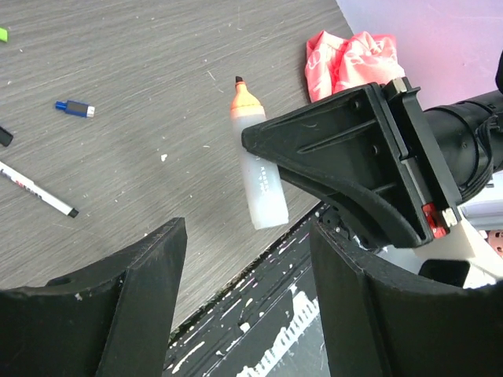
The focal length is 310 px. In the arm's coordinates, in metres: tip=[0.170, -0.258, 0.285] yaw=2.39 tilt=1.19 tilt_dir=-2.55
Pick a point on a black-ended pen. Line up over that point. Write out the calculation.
Black-ended pen: pixel (18, 178)
Going straight down, the gripper lands at: (140, 249)
Gap right in the picture ~ -0.132 m
Gap up in the picture ~ 0.068 m
Picture right, in the arm's axes = (cos(yaw), sin(yaw)) = (cos(2.39), sin(2.39)) = (-0.731, 0.683)
Picture up, in the arm's axes = (-sin(yaw), cos(yaw)) = (-0.683, -0.731)
Move = gap right * picture right + gap up * picture up = -0.132 * (-0.731, 0.683) + 0.068 * (-0.683, -0.731) = (0.050, -0.140) m
New position = tip + move = (0.170, -0.258) + (0.050, -0.140) = (0.220, -0.398) m
Distance to move = sqrt(0.050**2 + (-0.140)**2) = 0.149 m
Lined up already (within 0.02 m)? 0.149 >= 0.02, so no
